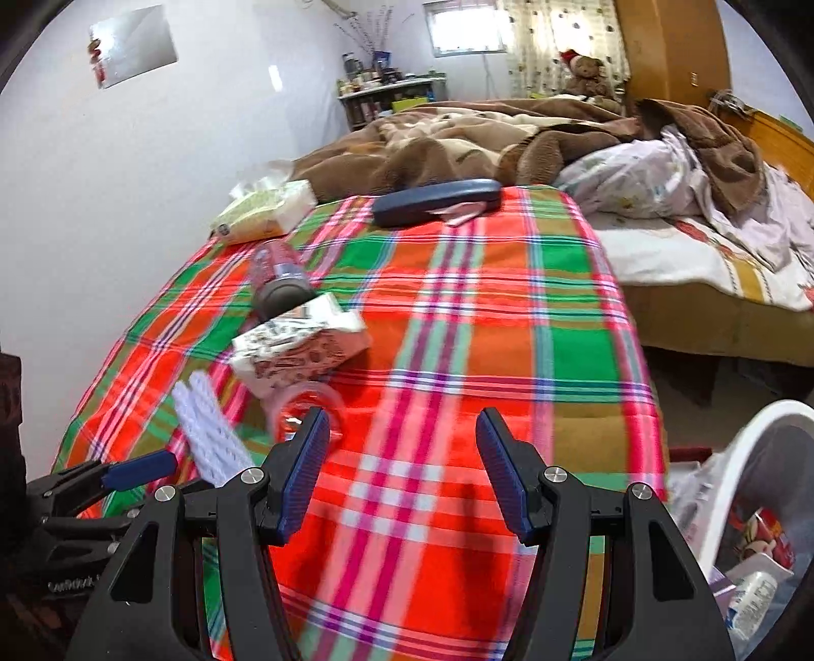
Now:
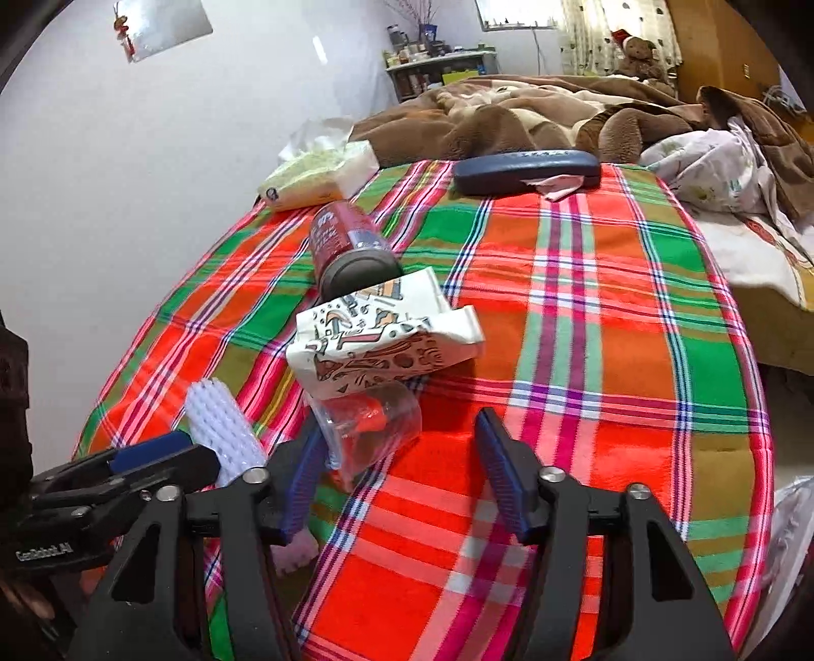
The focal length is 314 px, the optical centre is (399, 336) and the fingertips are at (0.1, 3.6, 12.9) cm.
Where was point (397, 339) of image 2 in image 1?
[306, 338]
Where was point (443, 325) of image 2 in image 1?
[336, 325]
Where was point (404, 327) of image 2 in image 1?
[311, 329]
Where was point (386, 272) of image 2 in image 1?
[304, 295]
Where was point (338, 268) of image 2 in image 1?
[267, 294]
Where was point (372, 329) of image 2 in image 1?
[289, 335]
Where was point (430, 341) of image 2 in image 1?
[330, 336]
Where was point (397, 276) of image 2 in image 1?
[310, 299]
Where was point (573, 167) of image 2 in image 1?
[476, 194]
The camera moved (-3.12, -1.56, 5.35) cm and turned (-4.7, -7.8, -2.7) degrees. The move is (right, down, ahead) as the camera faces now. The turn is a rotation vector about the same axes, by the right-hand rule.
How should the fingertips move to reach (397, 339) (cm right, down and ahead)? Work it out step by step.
Same point in image 1: (306, 338)
Lens distortion: too large to triangulate
Estimated depth ≈ 11.2 cm
Right of the camera = (x - centre x) * depth / focal length = (397 - 399) * 11.2 / 314 = -0.1 cm
Down from the camera = (y - centre y) * depth / focal length = (339 - 336) * 11.2 / 314 = 0.1 cm
From the fingertips = (right, down, depth) - fingertips = (-0.1, 0.1, 11.2) - (0.1, 3.6, 12.9) = (-0.2, -3.5, -1.7) cm
Between the fingers? no
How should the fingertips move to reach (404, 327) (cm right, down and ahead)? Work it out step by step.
Same point in image 1: (311, 329)
Lens distortion: too large to triangulate
Estimated depth ≈ 11.4 cm
Right of the camera = (x - centre x) * depth / focal length = (404 - 399) * 11.4 / 314 = 0.2 cm
Down from the camera = (y - centre y) * depth / focal length = (327 - 336) * 11.4 / 314 = -0.3 cm
From the fingertips = (right, down, depth) - fingertips = (0.2, -0.3, 11.4) - (0.1, 3.6, 12.9) = (0.1, -3.9, -1.5) cm
Between the fingers? no
